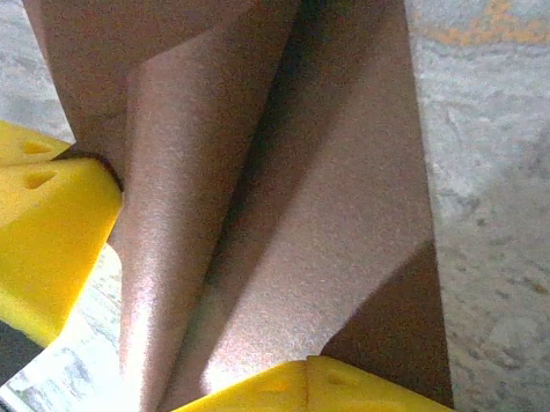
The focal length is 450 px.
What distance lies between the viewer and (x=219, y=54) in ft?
0.23

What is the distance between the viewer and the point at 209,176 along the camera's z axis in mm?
81

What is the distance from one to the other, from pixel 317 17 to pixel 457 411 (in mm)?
65

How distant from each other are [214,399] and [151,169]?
4.2 cm

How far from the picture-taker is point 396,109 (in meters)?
0.06

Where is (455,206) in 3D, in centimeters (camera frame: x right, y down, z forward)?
(2.5, 0.0, 6.0)

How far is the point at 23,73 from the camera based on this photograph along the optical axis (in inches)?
5.33

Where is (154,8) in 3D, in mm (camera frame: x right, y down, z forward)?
(-22, -37, 85)

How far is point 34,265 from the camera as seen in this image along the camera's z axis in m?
0.09

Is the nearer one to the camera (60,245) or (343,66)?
(343,66)

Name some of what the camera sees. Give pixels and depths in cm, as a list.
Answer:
- paper (313, 164): 7.3 cm

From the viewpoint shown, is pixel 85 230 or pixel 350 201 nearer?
pixel 350 201

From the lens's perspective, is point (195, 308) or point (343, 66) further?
point (195, 308)

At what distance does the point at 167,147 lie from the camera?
7.9 cm

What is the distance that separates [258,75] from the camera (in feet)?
0.23

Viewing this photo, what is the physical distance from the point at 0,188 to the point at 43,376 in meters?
0.21

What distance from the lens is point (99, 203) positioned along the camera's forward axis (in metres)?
0.11
